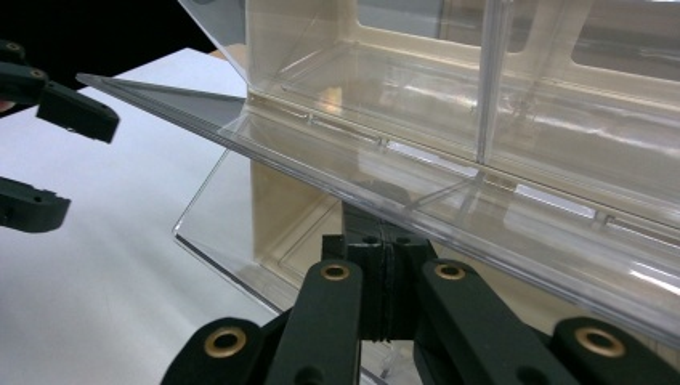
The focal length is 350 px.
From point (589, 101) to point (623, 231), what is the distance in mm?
94

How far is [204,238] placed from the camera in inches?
11.26

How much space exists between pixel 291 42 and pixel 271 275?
6.22 inches

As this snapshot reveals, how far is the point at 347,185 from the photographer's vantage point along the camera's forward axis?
11.6cm

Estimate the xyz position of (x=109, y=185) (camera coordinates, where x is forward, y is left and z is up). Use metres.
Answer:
(0.342, 0.227, 0.007)

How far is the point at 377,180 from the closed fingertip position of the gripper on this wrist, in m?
0.018

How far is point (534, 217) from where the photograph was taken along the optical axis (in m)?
0.101

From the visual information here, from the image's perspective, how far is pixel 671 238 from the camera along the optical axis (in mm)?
90

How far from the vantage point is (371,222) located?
102 millimetres

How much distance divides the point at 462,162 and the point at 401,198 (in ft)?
0.127

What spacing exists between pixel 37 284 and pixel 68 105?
144 millimetres

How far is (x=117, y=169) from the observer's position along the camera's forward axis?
361mm

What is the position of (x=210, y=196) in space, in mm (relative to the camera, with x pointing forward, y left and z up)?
(323, 119, -4)

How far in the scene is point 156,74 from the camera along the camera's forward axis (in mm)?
545

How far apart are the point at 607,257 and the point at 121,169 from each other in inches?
15.91

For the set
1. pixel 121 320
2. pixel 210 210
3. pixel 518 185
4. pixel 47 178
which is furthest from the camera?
pixel 47 178

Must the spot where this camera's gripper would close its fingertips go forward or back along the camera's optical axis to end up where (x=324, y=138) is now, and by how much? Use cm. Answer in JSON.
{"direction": "forward", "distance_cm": 5.7}

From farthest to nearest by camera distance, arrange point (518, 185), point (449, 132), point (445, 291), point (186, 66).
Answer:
point (186, 66), point (449, 132), point (518, 185), point (445, 291)

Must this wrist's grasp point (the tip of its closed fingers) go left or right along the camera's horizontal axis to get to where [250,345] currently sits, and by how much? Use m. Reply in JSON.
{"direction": "left", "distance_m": 0.023}

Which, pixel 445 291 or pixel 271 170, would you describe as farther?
pixel 271 170

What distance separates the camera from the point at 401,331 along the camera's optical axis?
82 millimetres

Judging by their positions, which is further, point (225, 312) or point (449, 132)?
point (225, 312)

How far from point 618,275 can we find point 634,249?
13mm

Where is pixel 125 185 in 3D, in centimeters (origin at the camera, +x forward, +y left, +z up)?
(34.1, 21.0, 0.7)

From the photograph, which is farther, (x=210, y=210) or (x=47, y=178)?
(x=47, y=178)

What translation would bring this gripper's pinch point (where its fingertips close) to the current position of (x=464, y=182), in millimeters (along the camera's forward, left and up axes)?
(14, -36, 10)

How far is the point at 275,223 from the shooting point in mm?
267
